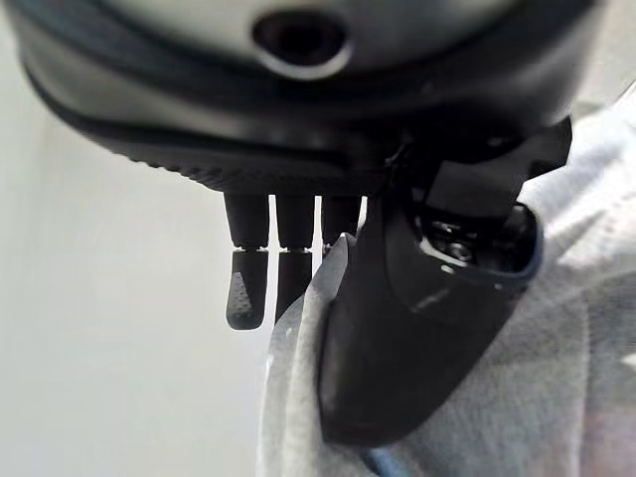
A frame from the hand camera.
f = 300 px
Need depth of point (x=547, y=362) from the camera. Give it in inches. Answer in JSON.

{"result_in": 4.1}

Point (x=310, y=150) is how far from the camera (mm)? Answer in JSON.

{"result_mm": 62}

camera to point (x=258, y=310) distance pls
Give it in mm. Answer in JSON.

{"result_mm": 149}

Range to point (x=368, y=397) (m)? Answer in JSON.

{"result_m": 0.080}

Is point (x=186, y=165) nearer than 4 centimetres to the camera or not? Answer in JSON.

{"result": false}

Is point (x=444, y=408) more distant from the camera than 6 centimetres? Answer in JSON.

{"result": true}

